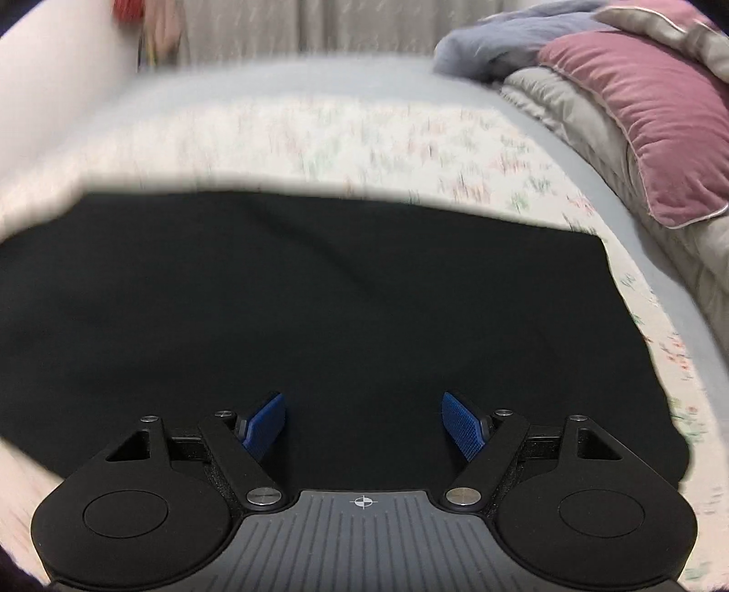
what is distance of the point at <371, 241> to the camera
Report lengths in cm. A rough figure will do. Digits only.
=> 23
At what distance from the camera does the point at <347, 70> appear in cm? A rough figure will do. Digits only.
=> 70
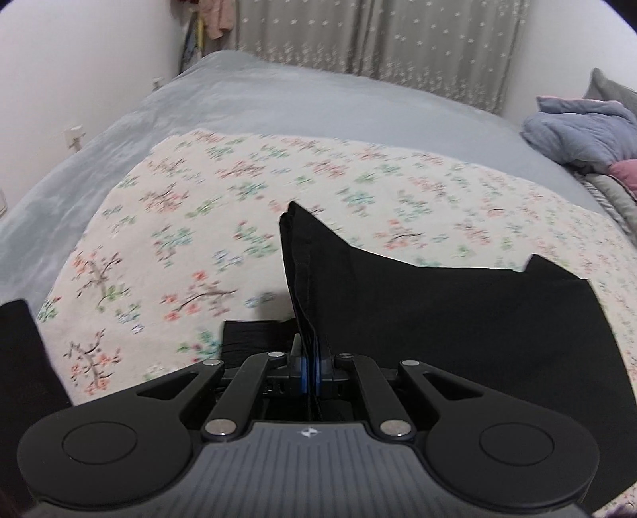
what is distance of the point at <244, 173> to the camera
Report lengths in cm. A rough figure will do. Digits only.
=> 35
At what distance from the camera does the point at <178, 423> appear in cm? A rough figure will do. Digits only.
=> 6
